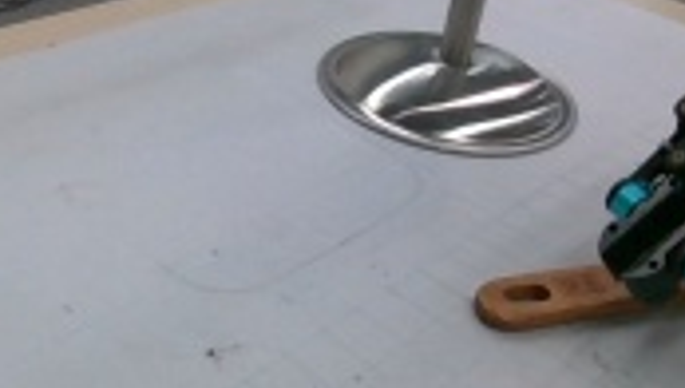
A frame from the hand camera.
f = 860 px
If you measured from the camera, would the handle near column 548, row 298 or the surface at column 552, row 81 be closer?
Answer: the handle near column 548, row 298
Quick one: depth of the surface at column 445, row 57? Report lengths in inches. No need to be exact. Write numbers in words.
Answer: twenty inches
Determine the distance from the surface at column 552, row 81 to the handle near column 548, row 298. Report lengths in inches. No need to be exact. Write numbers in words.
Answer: nine inches
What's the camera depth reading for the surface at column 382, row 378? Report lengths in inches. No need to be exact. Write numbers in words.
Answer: twelve inches
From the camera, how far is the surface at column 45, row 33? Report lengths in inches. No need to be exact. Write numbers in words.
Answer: twenty inches
